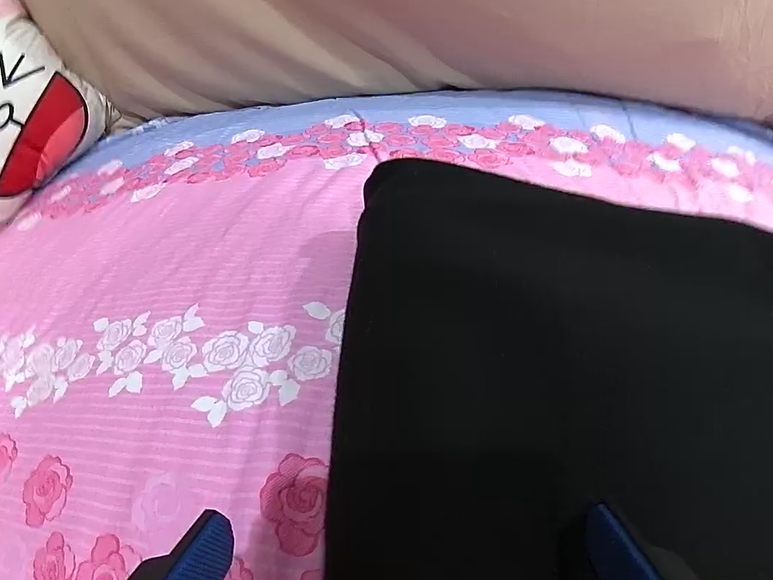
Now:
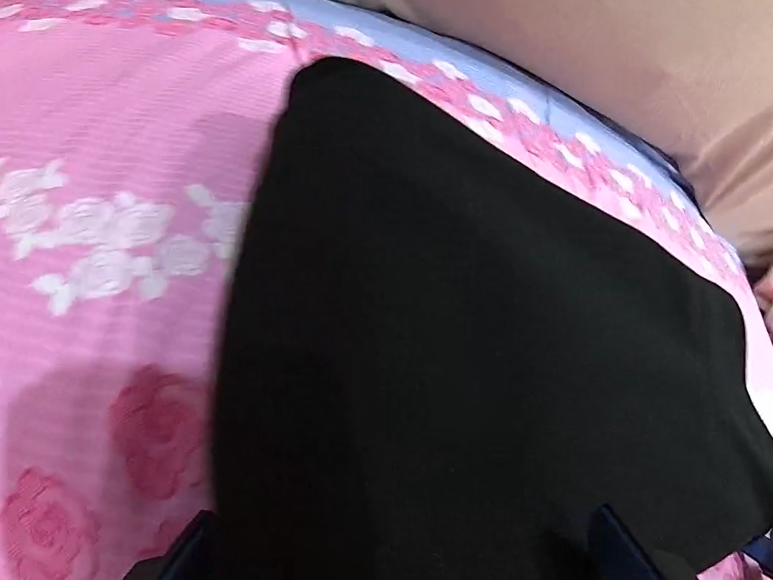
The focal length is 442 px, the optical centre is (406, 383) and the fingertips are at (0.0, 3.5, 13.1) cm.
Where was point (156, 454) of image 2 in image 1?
[301, 521]
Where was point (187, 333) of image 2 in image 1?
[319, 425]
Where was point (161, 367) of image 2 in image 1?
[300, 454]
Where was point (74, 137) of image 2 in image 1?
[202, 285]
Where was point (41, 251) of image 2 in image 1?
[195, 379]
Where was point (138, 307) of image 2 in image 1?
[277, 411]
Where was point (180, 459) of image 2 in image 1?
[319, 523]
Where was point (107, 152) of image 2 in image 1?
[232, 292]
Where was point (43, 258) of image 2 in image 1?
[197, 385]
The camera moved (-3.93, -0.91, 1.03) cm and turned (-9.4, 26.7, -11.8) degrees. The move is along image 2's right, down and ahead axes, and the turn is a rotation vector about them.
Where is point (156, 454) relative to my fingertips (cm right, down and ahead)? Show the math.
Match in image 1: (301, 521)
Lens distortion: too large to triangulate
Depth: about 11.2 cm
Right of the camera: about -7.2 cm
Down from the camera: about 2.1 cm
Offset = (right, down, depth) - fingertips = (-7.2, 2.1, 11.2) - (0.0, 3.5, 13.1) = (-7.2, -1.4, -1.9) cm
Is that point where the fingertips would close? no
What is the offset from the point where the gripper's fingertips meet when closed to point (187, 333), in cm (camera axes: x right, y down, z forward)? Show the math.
Match in image 1: (319, 425)
Lens distortion: too large to triangulate
Depth: about 13.4 cm
Right of the camera: about -7.3 cm
Down from the camera: about -1.7 cm
Offset = (right, down, depth) - fingertips = (-7.3, -1.7, 13.4) - (0.0, 3.5, 13.1) = (-7.3, -5.2, 0.3) cm
Is that point where the fingertips would close? no
